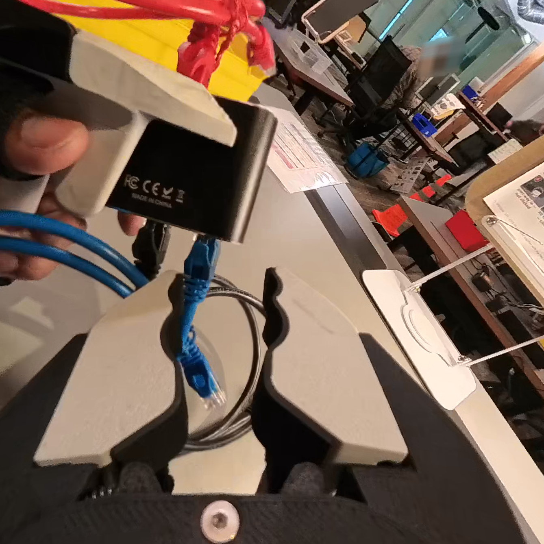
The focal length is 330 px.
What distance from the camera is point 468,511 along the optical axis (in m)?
0.06

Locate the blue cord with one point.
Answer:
[190,315]

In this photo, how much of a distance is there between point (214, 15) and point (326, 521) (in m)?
0.15

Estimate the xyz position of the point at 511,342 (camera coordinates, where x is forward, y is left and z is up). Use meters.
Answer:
(1.484, -0.961, -0.299)

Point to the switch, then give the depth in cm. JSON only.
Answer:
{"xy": [196, 167], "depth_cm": 12.5}

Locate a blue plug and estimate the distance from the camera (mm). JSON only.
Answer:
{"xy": [202, 255], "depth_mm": 134}

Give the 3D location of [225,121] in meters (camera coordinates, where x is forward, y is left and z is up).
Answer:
(0.115, 0.017, 0.051)

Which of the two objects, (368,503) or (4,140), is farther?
(4,140)

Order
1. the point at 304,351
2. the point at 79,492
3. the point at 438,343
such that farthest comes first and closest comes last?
the point at 438,343
the point at 304,351
the point at 79,492

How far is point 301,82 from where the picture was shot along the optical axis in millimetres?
2482

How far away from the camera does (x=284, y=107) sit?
79.8 cm

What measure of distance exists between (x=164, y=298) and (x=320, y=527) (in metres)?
0.08

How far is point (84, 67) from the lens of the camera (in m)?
0.10

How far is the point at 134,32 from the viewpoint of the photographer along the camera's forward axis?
354 millimetres

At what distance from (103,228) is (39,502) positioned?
261 mm

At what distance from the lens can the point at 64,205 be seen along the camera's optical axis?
117mm

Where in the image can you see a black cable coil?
(253, 327)

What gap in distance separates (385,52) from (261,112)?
13.993 ft

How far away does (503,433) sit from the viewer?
539 mm

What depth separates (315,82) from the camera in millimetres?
2306
